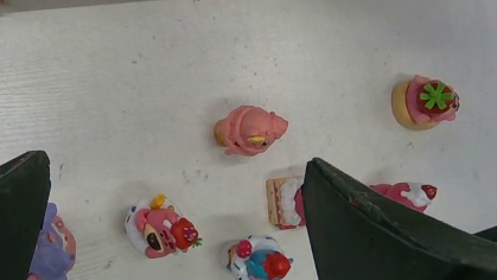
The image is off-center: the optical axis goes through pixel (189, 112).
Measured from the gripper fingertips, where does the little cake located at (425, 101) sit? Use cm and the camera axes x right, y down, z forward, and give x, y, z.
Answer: (22.3, -2.7, 28.0)
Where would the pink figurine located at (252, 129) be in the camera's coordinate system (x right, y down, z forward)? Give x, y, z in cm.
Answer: (4.4, 1.2, 32.6)
